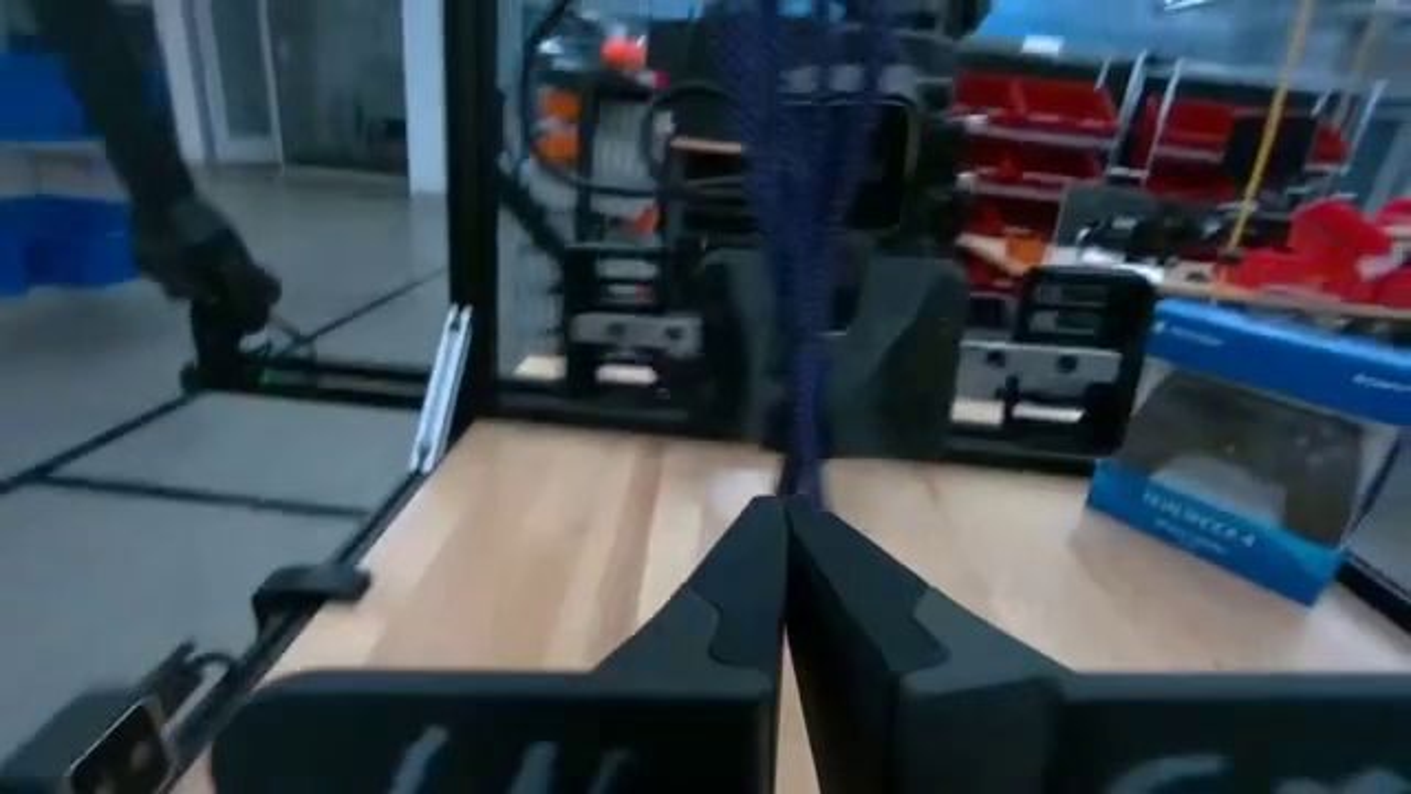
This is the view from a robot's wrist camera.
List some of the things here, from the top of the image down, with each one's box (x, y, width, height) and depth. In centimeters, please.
1. red plastic bin: [952, 73, 73, 48], 332.6 cm
2. red plastic bin: [1016, 77, 102, 60], 334.3 cm
3. red plastic bin: [963, 137, 58, 46], 338.5 cm
4. red plastic bin: [1012, 146, 90, 41], 340.5 cm
5. red plastic bin: [1144, 161, 95, 42], 339.0 cm
6. blue plastic bin: [0, 196, 137, 100], 263.8 cm
7. red plastic bin: [966, 196, 94, 40], 341.1 cm
8. red plastic bin: [1290, 201, 103, 70], 209.7 cm
9. red plastic bin: [1226, 249, 97, 40], 209.4 cm
10. blue cardboard box: [1089, 300, 322, 304], 51.2 cm

